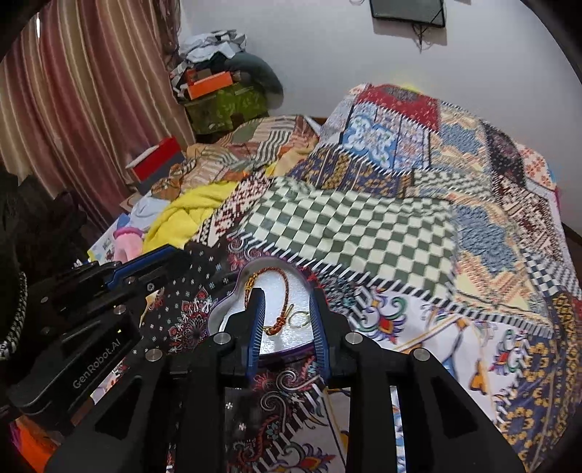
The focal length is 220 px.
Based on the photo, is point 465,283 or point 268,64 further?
point 268,64

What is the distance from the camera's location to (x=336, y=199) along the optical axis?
272mm

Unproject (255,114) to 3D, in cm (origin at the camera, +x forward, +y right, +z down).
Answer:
(141.2, -20.1, -89.6)

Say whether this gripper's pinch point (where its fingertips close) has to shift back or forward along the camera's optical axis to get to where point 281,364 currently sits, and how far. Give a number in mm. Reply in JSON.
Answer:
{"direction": "forward", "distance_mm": 45}

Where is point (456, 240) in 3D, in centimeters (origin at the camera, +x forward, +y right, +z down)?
(19.2, 18.9, 0.0)

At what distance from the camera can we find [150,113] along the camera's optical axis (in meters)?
1.218

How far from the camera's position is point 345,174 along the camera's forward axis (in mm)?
407

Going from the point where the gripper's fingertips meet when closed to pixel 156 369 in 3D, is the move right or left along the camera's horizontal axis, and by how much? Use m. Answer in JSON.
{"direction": "left", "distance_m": 0.042}

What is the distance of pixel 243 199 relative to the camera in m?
0.339

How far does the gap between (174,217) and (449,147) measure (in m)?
0.626

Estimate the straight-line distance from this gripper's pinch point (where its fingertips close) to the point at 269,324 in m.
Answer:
0.063

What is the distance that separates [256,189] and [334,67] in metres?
1.265

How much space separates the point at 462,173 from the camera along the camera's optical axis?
34.6 cm

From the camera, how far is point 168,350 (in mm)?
215

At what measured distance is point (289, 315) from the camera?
18.4cm

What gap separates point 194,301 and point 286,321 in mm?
114

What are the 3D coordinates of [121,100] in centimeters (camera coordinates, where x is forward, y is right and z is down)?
(101.9, -111.8, -96.8)

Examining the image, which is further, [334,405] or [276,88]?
[276,88]

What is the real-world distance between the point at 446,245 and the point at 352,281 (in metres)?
0.111

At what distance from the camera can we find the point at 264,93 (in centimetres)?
141.3

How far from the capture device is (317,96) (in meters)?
1.285

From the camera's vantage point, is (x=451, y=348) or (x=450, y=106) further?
(x=450, y=106)

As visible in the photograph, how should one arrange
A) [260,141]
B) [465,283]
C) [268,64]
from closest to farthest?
[465,283], [260,141], [268,64]

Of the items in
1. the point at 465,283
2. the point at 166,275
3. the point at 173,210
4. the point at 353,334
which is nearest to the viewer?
the point at 353,334

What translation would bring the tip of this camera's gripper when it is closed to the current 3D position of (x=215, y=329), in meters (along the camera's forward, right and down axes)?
(0.048, -0.059, 0.040)

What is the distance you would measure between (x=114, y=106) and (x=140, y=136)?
1.074ft

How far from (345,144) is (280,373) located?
41.9 centimetres
